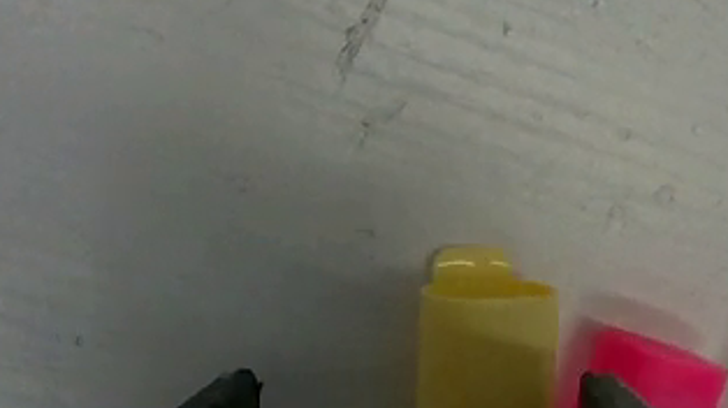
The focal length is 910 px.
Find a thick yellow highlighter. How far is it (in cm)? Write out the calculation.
Pixel: (490, 321)
Endpoints: (419, 381), (553, 385)
Apparent span = sqrt((553 - 419)^2 + (385 - 381)^2) = 134 px
Real span: about 2.2 cm
Distance = focal length * real span / apparent span = 910 * 2.2 / 134 = 14.9 cm
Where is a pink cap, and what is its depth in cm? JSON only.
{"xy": [675, 379], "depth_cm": 16.3}
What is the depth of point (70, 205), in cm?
14.3
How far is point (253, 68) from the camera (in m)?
0.145
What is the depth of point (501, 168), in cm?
15.9
